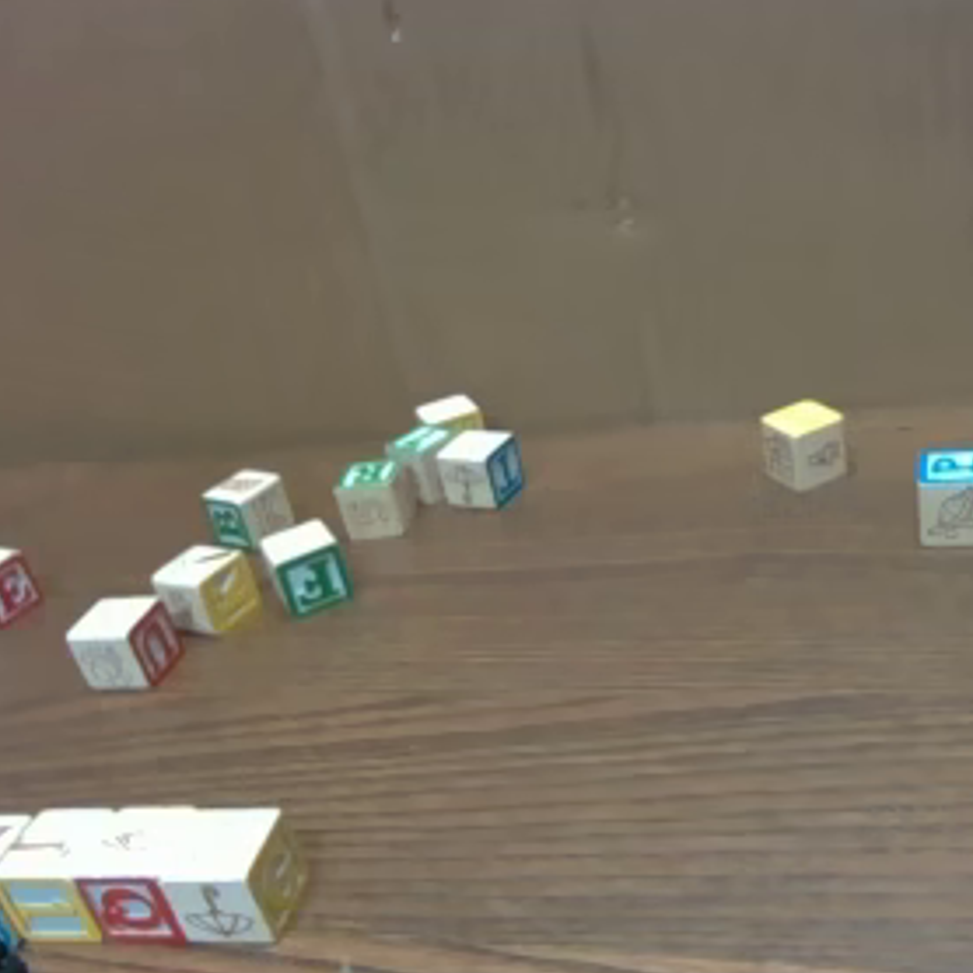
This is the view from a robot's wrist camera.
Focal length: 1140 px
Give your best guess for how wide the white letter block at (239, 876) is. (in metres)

It measures about 0.044 meters.

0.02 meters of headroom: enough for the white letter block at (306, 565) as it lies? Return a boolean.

false

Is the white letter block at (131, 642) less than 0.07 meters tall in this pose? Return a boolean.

true

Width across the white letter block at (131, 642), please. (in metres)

Around 0.042 meters, I'd say.

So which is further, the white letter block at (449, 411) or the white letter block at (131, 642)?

The white letter block at (449, 411) sits farther back.

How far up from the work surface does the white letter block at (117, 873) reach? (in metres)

I'd say 0.031 meters.

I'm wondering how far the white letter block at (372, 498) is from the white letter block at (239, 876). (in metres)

Roughly 0.265 meters in a straight line.

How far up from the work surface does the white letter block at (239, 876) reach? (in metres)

It's 0.030 meters tall.

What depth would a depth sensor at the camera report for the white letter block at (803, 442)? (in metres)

It's about 0.527 meters away.

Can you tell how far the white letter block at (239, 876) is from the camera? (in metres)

Roughly 0.333 meters from the viewpoint.

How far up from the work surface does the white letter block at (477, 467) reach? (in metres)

It's 0.032 meters tall.

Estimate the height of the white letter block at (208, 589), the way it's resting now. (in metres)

It stands 0.031 meters high.

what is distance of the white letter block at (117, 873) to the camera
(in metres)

Looks like 0.343 meters.

